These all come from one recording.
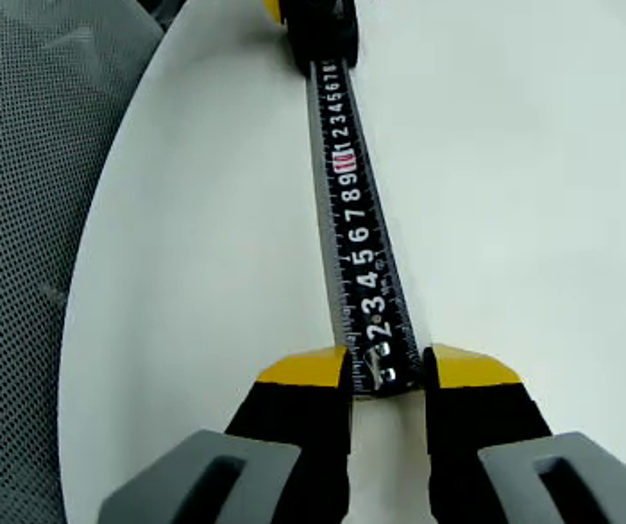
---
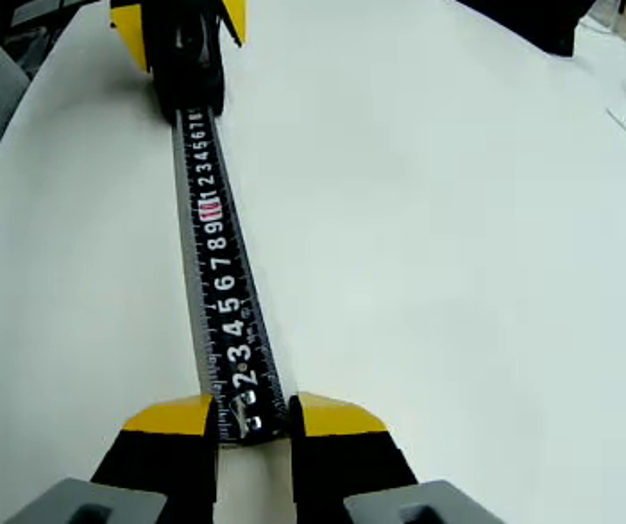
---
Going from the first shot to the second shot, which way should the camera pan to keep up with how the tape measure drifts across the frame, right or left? Left.
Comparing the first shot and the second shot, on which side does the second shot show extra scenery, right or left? Right.
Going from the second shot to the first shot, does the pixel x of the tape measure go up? Yes.
